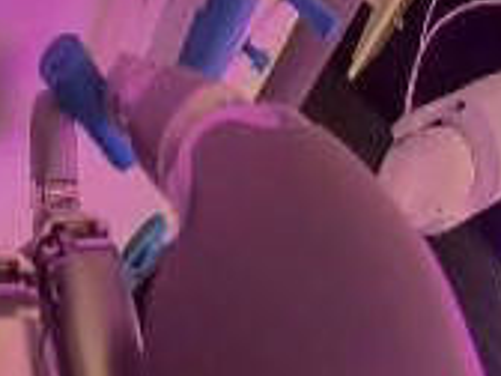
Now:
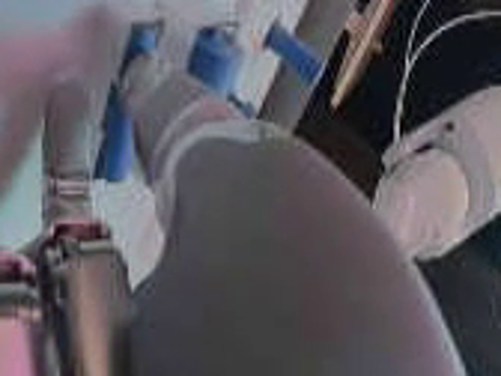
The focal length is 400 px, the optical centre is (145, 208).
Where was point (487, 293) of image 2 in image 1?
[490, 286]
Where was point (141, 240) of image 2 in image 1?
hidden
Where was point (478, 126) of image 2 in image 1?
[489, 109]
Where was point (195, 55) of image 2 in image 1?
out of view
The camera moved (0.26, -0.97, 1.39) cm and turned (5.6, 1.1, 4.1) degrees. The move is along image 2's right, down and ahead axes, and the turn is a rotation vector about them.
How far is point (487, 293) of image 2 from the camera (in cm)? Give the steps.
In image 1: (490, 286)
Lens distortion: too large to triangulate
Depth ~ 201.3 cm
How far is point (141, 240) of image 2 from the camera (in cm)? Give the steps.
In image 1: hidden, so can't triangulate
Depth ~ 28.3 cm
